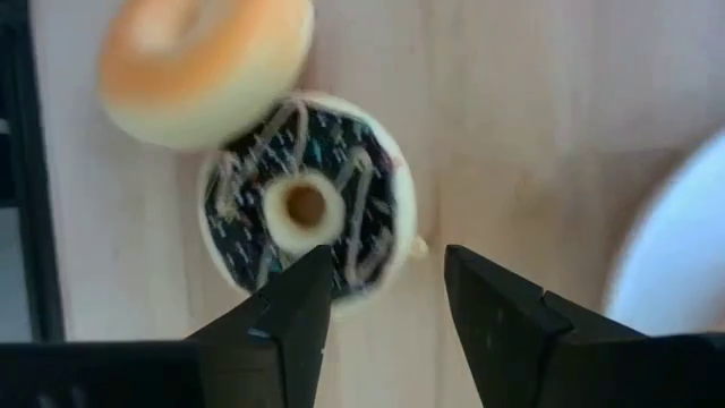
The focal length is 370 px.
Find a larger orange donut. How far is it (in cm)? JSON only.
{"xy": [205, 61], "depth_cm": 10.6}
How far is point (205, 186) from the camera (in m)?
0.133
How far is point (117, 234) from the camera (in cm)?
17.8
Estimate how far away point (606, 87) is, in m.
0.134
